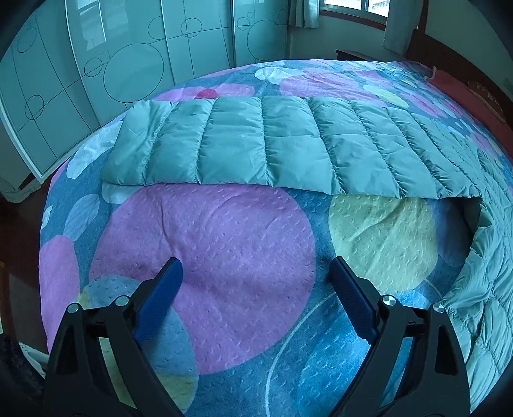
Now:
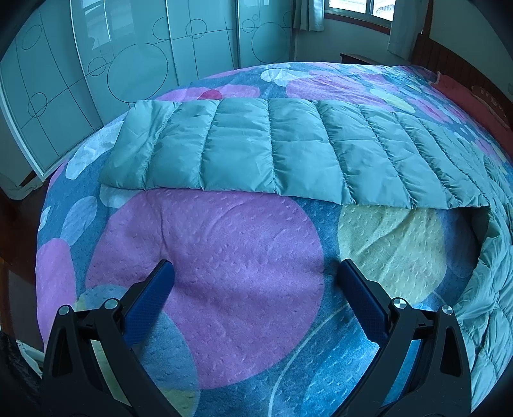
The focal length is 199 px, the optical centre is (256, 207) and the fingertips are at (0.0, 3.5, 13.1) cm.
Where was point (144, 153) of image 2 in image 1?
[144, 151]
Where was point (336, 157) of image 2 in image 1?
[326, 150]
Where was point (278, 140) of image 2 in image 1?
[271, 135]
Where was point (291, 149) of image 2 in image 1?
[283, 143]
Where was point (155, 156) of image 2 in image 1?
[155, 153]
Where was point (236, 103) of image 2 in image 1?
[231, 102]
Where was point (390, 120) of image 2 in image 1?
[381, 114]
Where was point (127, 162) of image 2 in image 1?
[127, 160]
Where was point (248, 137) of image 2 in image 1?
[242, 133]
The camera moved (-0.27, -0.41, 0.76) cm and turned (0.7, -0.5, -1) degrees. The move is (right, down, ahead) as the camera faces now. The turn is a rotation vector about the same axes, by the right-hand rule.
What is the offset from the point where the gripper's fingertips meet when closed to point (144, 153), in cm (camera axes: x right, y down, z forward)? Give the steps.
In image 1: (144, 151)
Lens distortion: too large to triangulate
Estimated depth ≈ 14.9 cm
Right of the camera ≈ -9.8 cm
Down from the camera ≈ -4.8 cm
Offset = (right, down, depth) - fingertips = (-9.8, -4.8, 14.9) - (0.0, 3.5, 13.1) = (-9.8, -8.3, 1.8) cm
Would the fingertips close on that exact spot? no
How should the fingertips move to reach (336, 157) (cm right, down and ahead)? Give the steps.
In image 1: (326, 150)
Lens distortion: small
With the camera's turn undone = (326, 150) rotated by (-0.7, 0.5, 1) degrees = (329, 154)
Parallax in x = 329 - 336 = -7 px, too small to triangulate
Estimated depth ≈ 14.2 cm
Right of the camera ≈ 6.2 cm
Down from the camera ≈ -3.9 cm
Offset = (right, down, depth) - fingertips = (6.2, -3.9, 14.2) - (0.0, 3.5, 13.1) = (6.2, -7.4, 1.1) cm
Would the fingertips close on that exact spot? no
